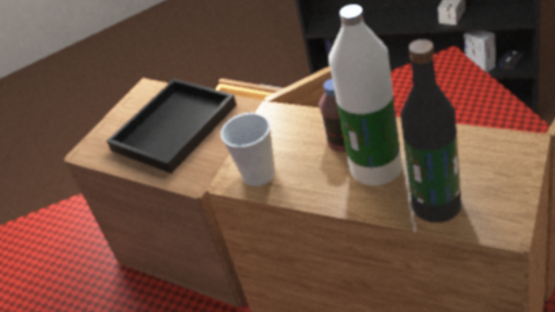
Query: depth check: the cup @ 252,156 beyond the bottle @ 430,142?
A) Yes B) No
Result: A
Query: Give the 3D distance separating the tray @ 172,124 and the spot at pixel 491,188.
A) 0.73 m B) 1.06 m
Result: A
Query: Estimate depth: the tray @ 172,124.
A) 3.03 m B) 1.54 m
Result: B
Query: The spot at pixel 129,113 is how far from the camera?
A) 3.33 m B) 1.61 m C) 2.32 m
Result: B
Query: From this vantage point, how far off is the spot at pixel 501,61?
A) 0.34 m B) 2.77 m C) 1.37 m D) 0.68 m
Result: B
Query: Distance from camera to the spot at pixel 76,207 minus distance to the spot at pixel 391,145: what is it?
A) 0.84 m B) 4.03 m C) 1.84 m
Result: A
